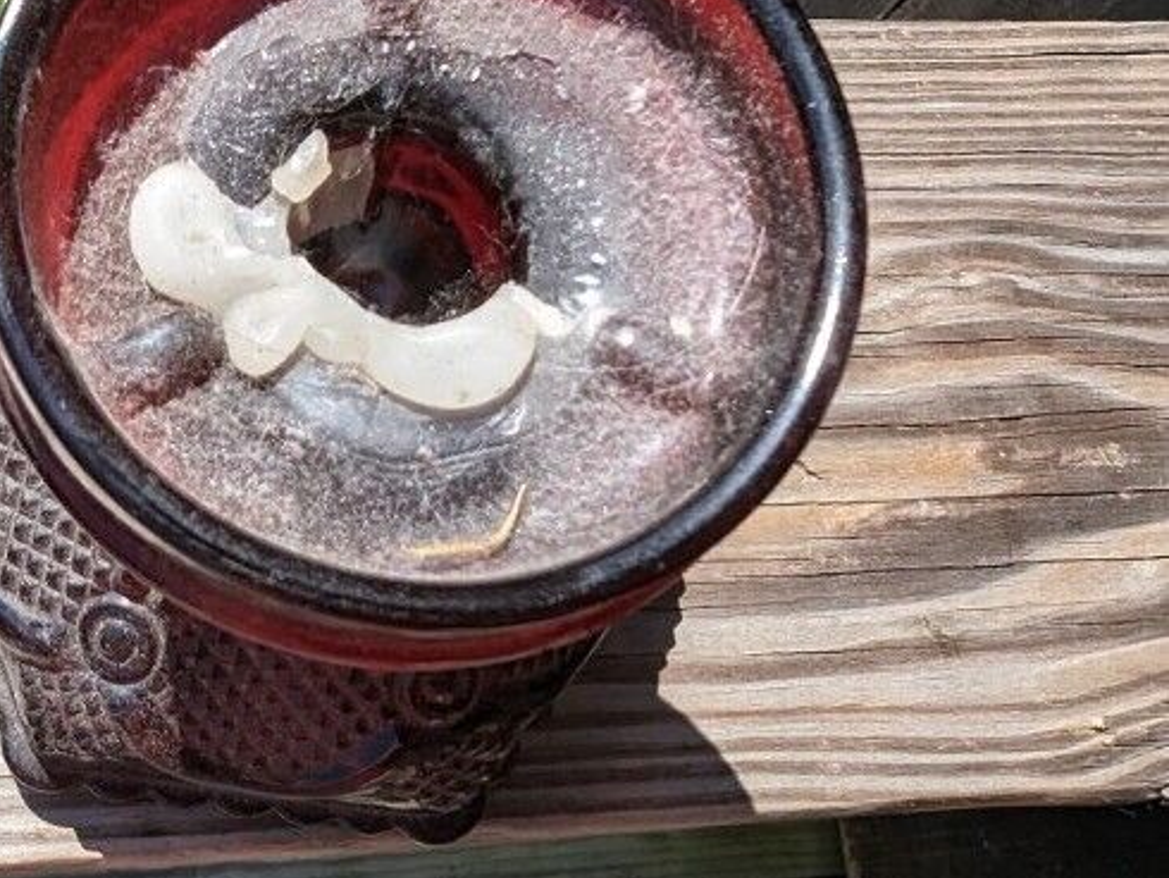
Input: How far into the scene is the white wax residue, counting from the camera?
[1] 9.9 inches [2] 5.2 inches
Output: 1
Input: Which one is closer up, the spot at (x=172, y=118) or the spot at (x=831, y=788)?
[1] the spot at (x=831, y=788) [2] the spot at (x=172, y=118)
Output: 2
Input: Based on this photo, what's the distance between the glass base at (x=165, y=662) and the white wax residue at (x=311, y=304)?
[1] 0.9 inches [2] 1.3 inches [3] 1.9 inches [4] 2.7 inches
Output: 3
Input: distance camera the glass base
[1] 20.0 inches [2] 11.0 inches
Output: 2
Input: How far is the spot at (x=172, y=118) located from the spot at (x=192, y=256)?
Output: 0.7 inches
Input: The spot at (x=831, y=788) and the spot at (x=239, y=225): distance?
[1] 4.6 inches [2] 10.0 inches
Output: 1
